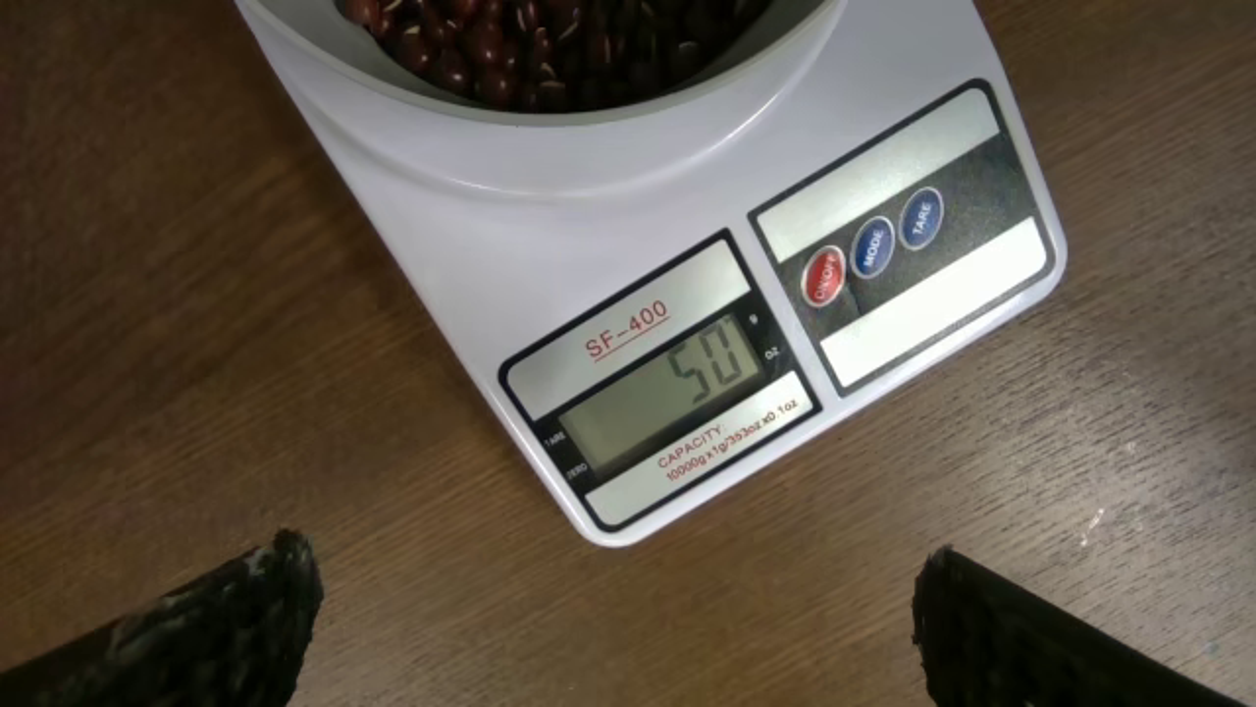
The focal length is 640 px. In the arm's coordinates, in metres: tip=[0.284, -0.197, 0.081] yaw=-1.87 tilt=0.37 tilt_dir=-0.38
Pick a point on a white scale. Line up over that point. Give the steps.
White scale: at (699, 262)
Spot straight below the gripper: (617, 459)
Gap right in the picture ≈ 0.020 m
Gap up in the picture ≈ 0.051 m
Picture right, in the arm's axes = (cos(yaw), sin(yaw)) = (cos(-1.87), sin(-1.87)) = (-0.295, -0.956)
Picture up, in the arm's axes = (-sin(yaw), cos(yaw)) = (0.956, -0.295)
Move = gap right · picture right + gap up · picture up = 0.020 · (-0.295, -0.956) + 0.051 · (0.956, -0.295) = (0.043, -0.034) m
New position = tip + move = (0.284, -0.197) + (0.043, -0.034) = (0.327, -0.231) m
Length of the move = √(0.043² + (-0.034)²) = 0.055 m
Lined up to begin with (within 0.02 m)? 0.055 ≥ 0.02, so no
